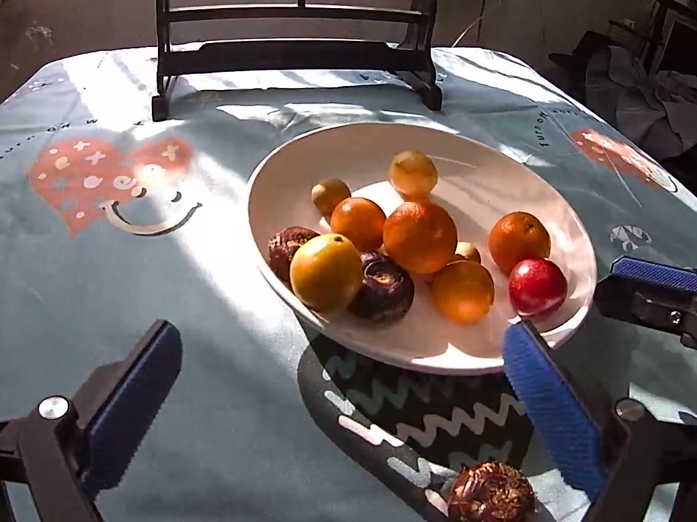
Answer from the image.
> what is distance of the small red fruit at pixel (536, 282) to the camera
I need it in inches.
9.0
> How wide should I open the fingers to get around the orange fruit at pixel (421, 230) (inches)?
1.7
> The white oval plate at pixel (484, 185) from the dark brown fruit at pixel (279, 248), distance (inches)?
8.5
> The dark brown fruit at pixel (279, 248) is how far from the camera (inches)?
9.3
